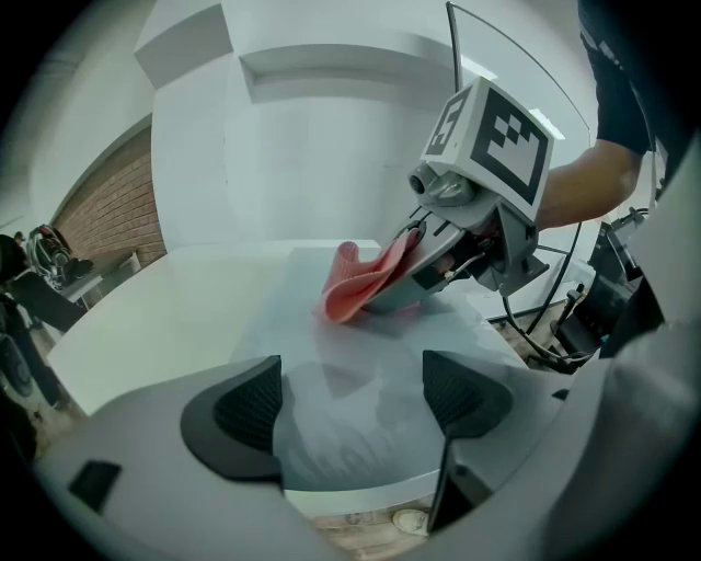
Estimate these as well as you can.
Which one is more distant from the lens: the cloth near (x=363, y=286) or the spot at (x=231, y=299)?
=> spot at (x=231, y=299)
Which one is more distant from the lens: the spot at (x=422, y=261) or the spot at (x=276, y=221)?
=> spot at (x=276, y=221)
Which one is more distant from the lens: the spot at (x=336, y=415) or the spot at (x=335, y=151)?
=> spot at (x=335, y=151)
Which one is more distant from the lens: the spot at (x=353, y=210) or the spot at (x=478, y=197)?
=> spot at (x=353, y=210)
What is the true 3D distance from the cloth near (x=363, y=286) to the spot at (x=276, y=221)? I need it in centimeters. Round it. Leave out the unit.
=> 67
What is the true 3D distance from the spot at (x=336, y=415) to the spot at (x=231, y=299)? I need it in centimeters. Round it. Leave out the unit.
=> 25
